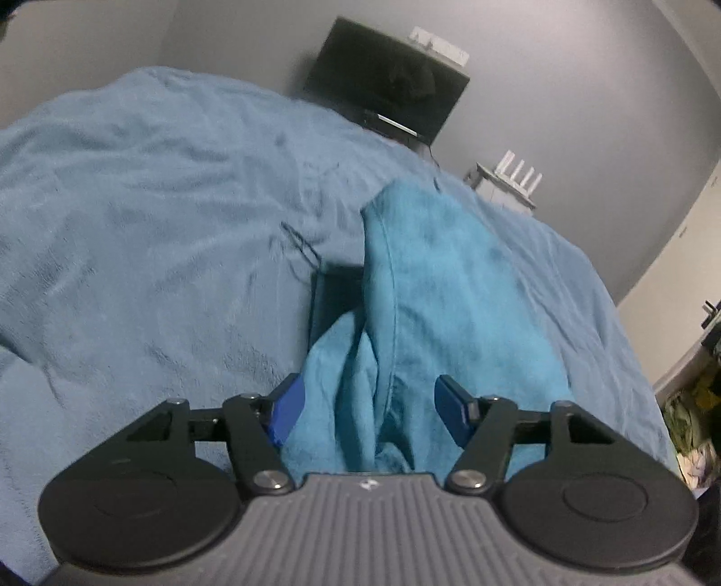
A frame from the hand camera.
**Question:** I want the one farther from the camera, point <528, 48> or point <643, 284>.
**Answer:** point <643, 284>

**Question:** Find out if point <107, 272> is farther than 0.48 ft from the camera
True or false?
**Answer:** true

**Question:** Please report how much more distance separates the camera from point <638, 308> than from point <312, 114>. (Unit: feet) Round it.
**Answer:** 4 ft

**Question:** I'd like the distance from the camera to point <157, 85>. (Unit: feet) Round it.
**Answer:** 2 ft

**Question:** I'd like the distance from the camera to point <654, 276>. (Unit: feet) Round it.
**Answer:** 7 ft

